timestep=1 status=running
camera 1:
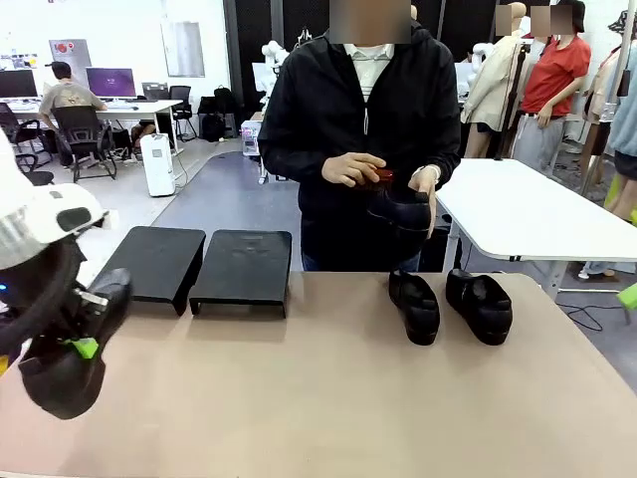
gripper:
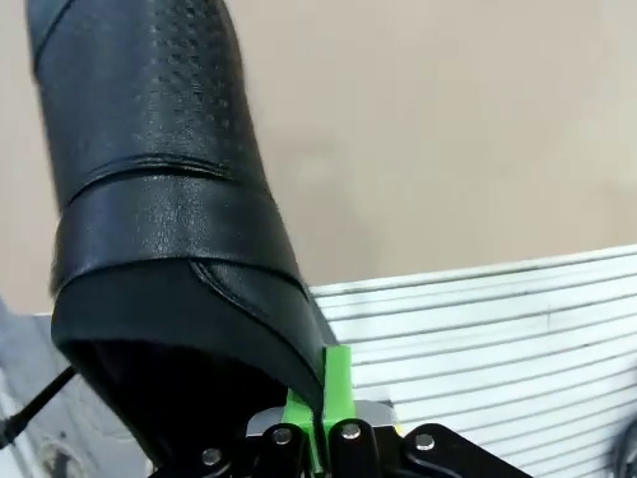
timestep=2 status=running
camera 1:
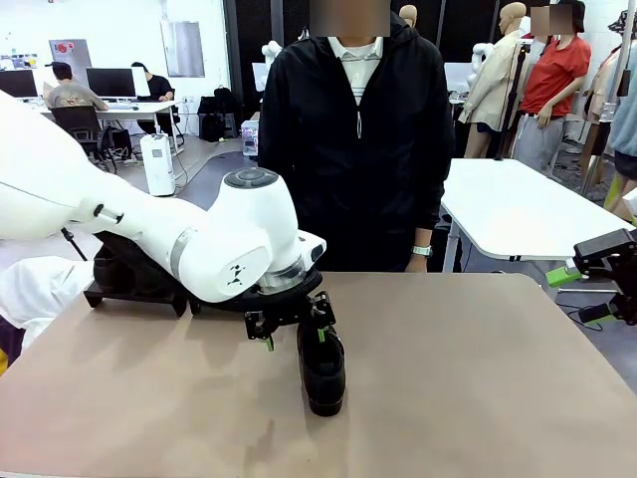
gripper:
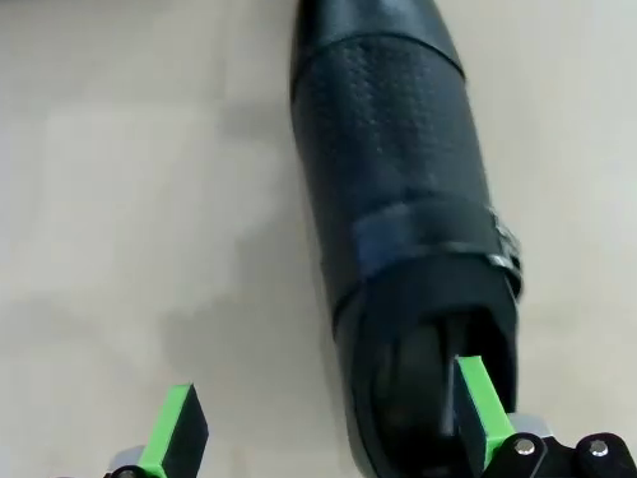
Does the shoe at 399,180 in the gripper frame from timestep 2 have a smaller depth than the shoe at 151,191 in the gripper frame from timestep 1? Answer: No
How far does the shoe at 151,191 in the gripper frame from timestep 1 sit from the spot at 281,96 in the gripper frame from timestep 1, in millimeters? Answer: 261
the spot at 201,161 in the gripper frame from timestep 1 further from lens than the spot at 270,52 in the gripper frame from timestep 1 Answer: No
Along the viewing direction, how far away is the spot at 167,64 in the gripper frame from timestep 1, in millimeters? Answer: 122
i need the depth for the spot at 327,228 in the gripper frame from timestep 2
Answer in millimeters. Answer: 175
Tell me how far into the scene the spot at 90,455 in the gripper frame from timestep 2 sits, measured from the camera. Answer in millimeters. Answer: 232
